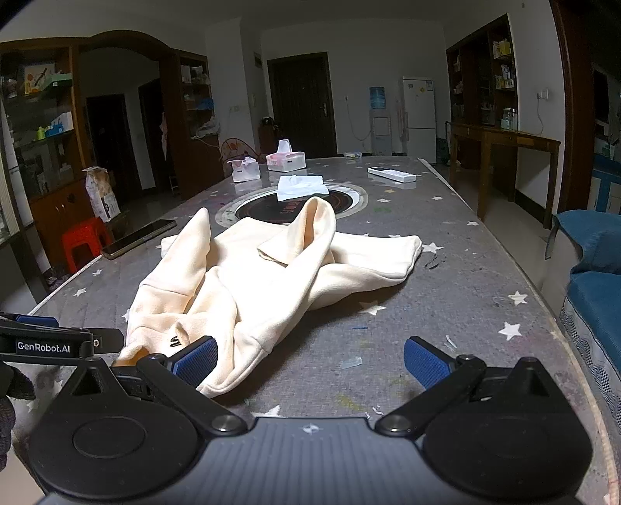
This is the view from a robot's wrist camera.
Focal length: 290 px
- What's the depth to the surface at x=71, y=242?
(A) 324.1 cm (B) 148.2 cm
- B
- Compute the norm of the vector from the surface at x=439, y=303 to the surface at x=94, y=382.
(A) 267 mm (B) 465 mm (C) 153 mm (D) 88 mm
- A
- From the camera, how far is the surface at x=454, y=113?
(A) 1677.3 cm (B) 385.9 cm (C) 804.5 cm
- B
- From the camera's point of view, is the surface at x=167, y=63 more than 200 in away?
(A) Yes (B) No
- B
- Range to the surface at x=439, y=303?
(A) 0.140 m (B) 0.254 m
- B
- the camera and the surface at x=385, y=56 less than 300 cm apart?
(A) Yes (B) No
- B
